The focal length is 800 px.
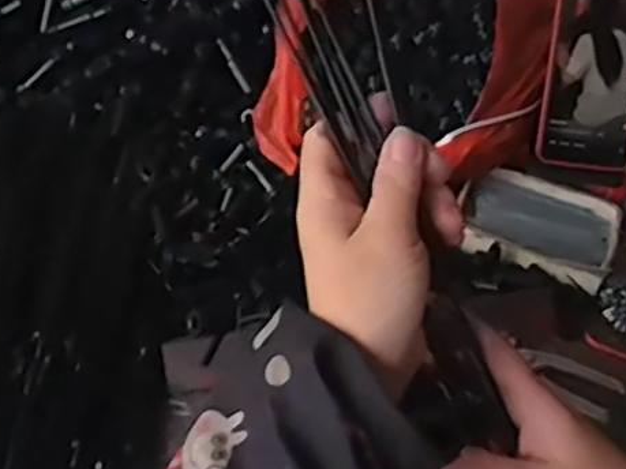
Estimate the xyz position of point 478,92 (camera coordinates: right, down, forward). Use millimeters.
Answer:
(132, -114, 633)

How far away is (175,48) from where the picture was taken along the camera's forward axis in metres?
0.686

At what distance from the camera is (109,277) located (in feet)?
1.953

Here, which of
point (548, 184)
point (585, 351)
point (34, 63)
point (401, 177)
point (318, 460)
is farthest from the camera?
point (34, 63)

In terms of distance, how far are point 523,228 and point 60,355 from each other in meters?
0.364

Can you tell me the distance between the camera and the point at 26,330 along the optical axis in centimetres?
55.4

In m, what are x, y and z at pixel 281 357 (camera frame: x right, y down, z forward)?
(-0.012, 0.050, 0.330)

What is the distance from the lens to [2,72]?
0.734 meters

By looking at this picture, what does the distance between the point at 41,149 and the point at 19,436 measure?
9.69 inches

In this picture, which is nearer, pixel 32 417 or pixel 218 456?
pixel 218 456

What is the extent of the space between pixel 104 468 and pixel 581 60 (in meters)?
0.461

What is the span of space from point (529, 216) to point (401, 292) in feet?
1.202

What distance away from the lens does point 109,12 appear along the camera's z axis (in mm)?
746

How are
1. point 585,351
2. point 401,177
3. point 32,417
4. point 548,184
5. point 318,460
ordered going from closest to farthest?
point 318,460 → point 401,177 → point 32,417 → point 585,351 → point 548,184

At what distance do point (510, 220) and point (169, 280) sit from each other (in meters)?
0.278

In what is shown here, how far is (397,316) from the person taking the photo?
32.5cm

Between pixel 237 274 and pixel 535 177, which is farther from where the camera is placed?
pixel 535 177

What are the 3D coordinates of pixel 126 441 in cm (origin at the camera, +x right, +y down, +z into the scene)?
(-11.9, 13.2, 52.8)

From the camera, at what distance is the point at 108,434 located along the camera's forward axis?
1.730ft

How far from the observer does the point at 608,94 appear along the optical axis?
0.631m

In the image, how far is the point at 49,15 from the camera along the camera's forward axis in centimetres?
76.4

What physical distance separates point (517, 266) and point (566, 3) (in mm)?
212

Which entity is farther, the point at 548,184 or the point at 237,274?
the point at 548,184
